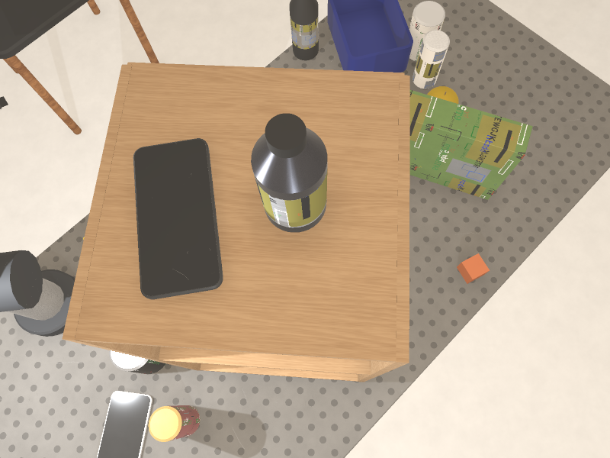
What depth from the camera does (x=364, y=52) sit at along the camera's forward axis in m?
1.158

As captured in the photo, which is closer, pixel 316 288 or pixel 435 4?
pixel 316 288

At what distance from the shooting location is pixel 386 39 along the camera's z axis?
1.168 m

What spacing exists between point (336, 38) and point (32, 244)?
124.3 cm

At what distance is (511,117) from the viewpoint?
1096mm

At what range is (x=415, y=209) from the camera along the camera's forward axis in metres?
1.035

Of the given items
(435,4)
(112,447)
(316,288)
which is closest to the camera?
(316,288)

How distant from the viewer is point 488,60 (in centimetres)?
114.4

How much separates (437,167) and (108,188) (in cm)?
66.9

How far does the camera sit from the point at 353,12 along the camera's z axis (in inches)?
47.05

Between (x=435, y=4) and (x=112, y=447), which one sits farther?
(x=435, y=4)

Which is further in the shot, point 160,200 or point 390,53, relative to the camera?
point 390,53

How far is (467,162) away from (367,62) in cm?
32.0

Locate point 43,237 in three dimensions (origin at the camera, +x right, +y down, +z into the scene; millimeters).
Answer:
(-890, 30, 1713)

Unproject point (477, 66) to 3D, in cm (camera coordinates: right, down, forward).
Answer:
(39.0, -36.6, 114.0)

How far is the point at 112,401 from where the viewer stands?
925 mm

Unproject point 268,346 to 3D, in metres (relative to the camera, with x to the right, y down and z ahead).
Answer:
(-0.033, 0.106, 0.453)

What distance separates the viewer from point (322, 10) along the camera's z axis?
1.982 meters

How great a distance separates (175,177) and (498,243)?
725 mm

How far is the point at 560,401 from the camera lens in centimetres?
149.6

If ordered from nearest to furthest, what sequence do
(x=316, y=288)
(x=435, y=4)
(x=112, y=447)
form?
(x=316, y=288) → (x=112, y=447) → (x=435, y=4)

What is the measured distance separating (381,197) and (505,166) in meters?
0.497

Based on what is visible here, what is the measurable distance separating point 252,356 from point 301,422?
0.285 m
